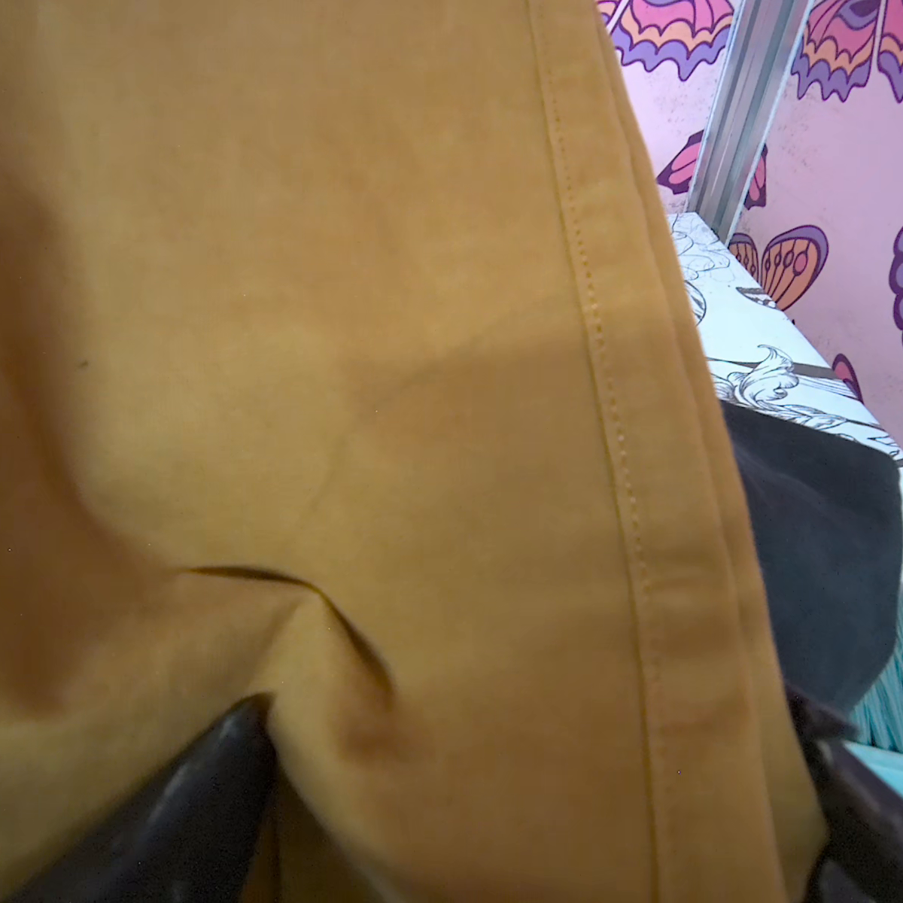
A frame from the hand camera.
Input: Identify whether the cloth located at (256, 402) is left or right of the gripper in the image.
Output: left
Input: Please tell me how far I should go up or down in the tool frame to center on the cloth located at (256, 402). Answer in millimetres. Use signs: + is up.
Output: 55
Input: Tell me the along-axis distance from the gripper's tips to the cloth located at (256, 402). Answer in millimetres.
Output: 17
